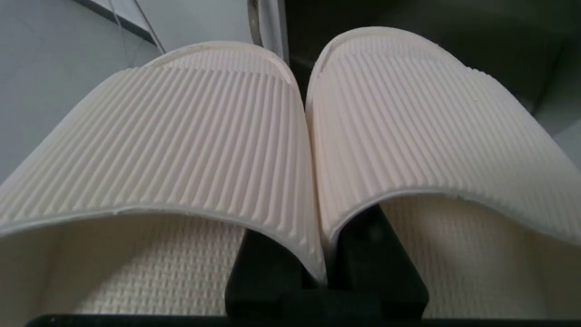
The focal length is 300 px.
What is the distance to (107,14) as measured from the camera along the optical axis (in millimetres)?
946

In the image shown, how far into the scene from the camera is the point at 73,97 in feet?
3.90

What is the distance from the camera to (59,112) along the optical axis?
1.16 meters

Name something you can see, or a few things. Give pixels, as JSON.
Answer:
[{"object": "cream slippers", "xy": [300, 155]}]
